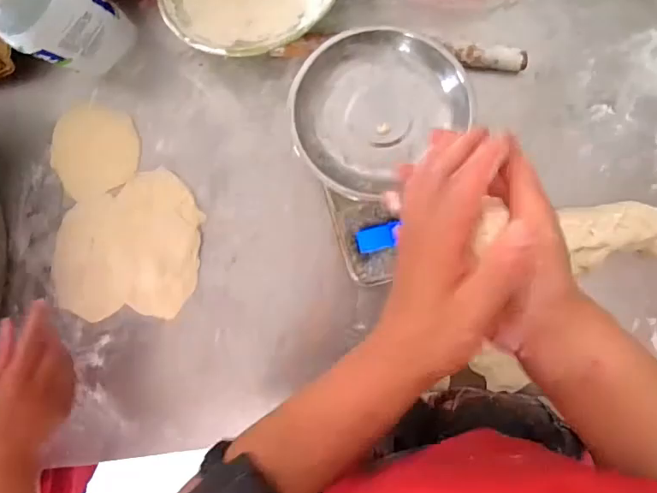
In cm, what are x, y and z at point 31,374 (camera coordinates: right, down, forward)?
(-26.2, 9.8, 39.6)

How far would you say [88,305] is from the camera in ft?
1.723

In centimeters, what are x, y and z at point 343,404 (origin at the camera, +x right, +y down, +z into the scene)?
(0.8, 8.3, 26.9)

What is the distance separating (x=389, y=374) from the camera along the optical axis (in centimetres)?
26.3

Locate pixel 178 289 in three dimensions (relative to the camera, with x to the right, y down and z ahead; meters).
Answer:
(-0.153, 0.040, 0.522)

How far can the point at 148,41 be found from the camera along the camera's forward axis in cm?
51.4

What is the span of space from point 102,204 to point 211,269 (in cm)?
14.2

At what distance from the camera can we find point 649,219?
470 millimetres

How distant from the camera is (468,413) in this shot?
1.359 feet

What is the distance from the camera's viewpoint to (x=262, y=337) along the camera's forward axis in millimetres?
528

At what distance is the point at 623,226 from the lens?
466 millimetres

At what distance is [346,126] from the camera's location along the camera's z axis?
1.485ft

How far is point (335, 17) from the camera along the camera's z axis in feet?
1.618

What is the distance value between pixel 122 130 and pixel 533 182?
418mm
